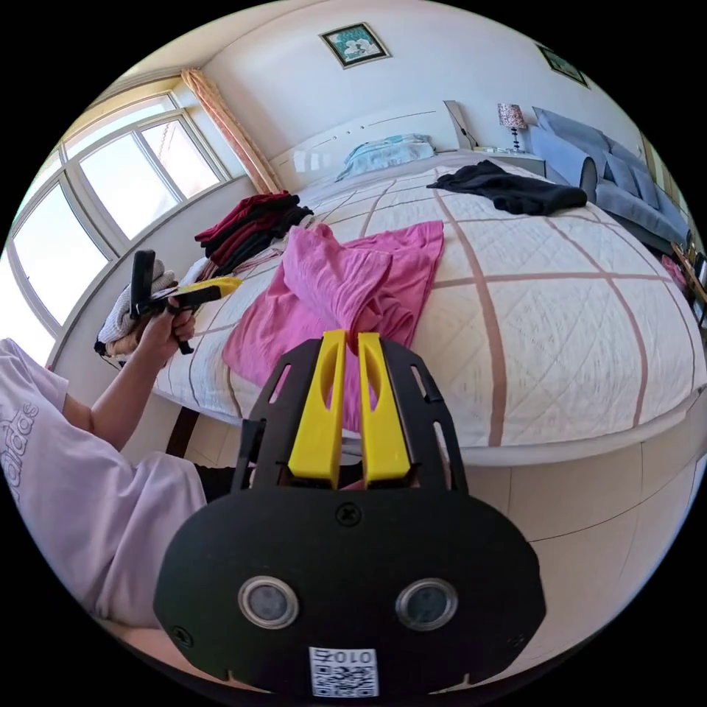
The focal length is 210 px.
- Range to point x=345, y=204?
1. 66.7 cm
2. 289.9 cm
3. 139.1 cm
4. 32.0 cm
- 1.
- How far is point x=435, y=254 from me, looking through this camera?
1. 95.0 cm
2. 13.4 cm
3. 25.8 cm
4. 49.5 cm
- 3.
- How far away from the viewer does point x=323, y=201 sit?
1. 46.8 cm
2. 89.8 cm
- 2.
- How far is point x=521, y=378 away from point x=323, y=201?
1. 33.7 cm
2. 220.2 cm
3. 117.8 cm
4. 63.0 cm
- 3.
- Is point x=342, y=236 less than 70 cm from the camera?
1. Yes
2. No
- 1.
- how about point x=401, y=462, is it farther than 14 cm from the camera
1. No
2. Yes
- 1.
